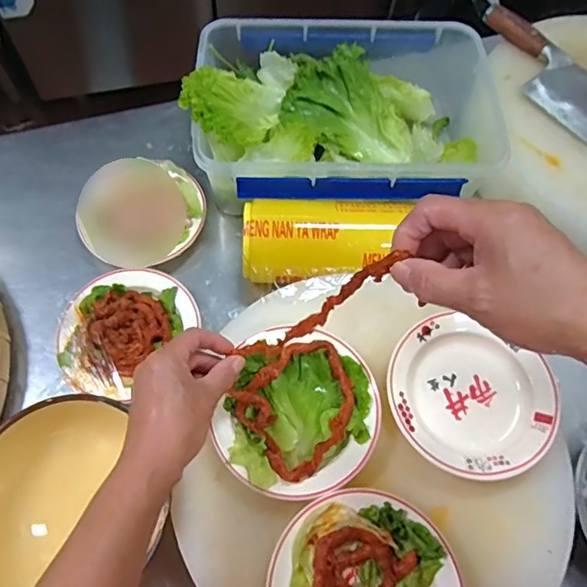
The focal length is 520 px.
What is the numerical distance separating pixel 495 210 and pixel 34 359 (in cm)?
52.1

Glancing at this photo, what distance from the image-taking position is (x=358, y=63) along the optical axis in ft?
2.15

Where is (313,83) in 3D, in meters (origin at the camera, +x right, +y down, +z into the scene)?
(0.024, -0.257, 0.631)

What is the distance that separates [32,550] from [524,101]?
739 millimetres

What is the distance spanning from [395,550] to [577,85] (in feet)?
2.01

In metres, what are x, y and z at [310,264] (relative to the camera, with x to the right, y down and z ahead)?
(0.018, -0.032, 0.575)

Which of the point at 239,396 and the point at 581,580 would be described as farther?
the point at 581,580

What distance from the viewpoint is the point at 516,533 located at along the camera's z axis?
47.9cm

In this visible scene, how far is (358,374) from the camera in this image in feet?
1.64

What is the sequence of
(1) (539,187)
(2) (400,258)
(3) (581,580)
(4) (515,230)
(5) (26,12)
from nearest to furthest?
(4) (515,230), (2) (400,258), (3) (581,580), (1) (539,187), (5) (26,12)

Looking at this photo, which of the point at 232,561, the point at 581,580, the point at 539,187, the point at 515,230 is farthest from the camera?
the point at 539,187

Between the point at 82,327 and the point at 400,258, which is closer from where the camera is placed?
the point at 400,258

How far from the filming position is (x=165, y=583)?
503 millimetres

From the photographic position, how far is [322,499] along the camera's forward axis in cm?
45.5

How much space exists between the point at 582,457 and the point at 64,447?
1.667 feet

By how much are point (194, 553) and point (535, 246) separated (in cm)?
37.6

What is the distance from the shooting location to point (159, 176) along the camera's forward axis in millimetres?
646

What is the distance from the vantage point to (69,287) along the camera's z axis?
626mm

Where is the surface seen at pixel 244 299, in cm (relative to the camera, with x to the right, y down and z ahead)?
(-6.1, 0.7, 63.6)

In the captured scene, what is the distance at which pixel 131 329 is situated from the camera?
587 millimetres

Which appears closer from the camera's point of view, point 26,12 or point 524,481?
point 524,481

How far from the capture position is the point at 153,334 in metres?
0.59

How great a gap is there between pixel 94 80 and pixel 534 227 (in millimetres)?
1672
